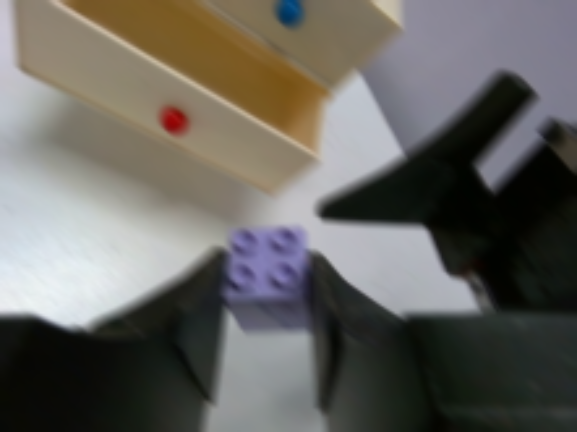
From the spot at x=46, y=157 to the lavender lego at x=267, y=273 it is 29.3 centimetres.
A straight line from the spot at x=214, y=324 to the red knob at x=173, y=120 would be 19.4 centimetres long.
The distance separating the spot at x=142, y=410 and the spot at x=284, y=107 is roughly 37.0 centimetres.
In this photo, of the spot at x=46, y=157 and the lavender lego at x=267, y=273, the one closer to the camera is the lavender lego at x=267, y=273.
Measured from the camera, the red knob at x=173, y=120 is 26.5 centimetres away.
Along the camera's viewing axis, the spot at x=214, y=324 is 11.5 centimetres out.
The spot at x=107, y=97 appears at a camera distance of 26.7 centimetres.
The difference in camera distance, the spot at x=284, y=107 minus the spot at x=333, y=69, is 9.0 centimetres.
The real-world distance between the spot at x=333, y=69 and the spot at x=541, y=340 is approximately 30.9 centimetres.
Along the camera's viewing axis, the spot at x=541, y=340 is 3.2 centimetres out.
